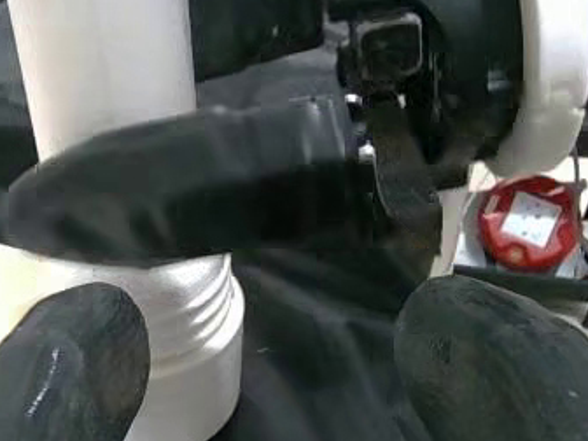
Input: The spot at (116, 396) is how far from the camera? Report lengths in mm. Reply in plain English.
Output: From the viewpoint of this photo, the spot at (116, 396) is 89 mm away.
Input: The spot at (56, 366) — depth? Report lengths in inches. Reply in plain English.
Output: The range from the camera to the spot at (56, 366) is 2.7 in.
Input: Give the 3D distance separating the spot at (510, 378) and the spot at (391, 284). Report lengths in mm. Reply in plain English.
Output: The distance of the spot at (510, 378) from the spot at (391, 284) is about 163 mm.
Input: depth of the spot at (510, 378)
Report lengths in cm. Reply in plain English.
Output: The spot at (510, 378) has a depth from the camera of 7.3 cm.
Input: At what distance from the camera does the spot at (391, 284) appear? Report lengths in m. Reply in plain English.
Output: Relative to the camera, the spot at (391, 284) sits at a depth of 0.235 m.
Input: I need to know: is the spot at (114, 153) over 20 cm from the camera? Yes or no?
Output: no
